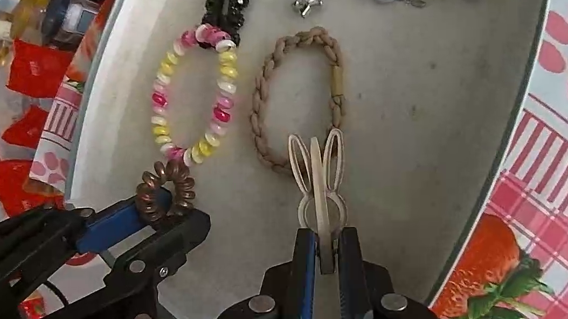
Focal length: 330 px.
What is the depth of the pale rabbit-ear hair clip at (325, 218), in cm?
13.1
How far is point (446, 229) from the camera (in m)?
0.119
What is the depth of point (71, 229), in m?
0.124
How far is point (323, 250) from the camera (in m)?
0.125
